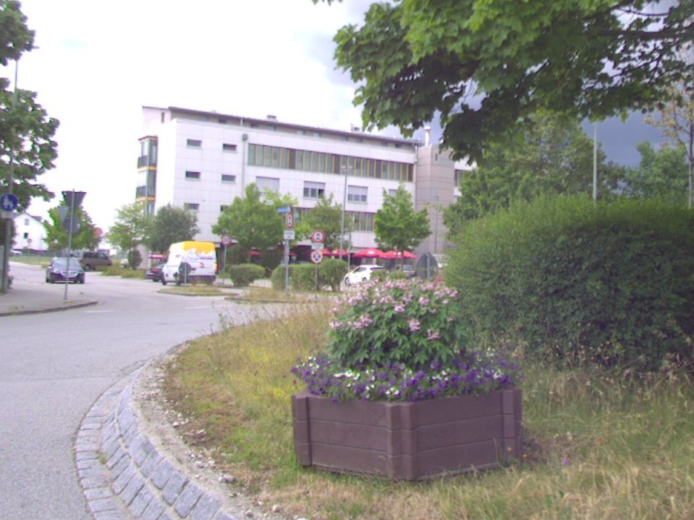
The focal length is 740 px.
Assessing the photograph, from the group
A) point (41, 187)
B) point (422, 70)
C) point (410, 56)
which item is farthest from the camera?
point (41, 187)

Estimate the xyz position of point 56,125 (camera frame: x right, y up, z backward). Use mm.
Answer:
(-10606, 4846, -27869)

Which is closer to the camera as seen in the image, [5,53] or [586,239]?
[586,239]

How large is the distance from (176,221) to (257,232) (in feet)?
20.4

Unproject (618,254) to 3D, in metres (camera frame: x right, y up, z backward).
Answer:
(2.30, 0.05, -6.12)

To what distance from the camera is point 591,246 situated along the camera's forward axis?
6164mm

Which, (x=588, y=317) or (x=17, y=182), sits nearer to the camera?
(x=588, y=317)

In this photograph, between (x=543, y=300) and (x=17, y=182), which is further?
(x=17, y=182)

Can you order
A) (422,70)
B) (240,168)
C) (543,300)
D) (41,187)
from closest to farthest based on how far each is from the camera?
(422,70), (543,300), (41,187), (240,168)

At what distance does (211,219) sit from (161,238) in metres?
11.8

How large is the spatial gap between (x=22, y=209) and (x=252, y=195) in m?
31.4

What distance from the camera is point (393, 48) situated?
5.17 meters

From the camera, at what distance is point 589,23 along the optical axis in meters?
4.12

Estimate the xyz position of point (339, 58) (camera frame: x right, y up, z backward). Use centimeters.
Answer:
(-5, 146, -545)

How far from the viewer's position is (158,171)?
228 feet

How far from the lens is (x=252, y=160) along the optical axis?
234 ft

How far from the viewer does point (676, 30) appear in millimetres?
5684

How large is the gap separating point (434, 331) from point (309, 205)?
6544 cm

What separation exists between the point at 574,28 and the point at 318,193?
2879 inches

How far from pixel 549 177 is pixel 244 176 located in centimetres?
4388

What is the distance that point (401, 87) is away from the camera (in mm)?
5777

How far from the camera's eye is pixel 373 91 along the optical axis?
593 centimetres

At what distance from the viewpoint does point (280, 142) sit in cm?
7255
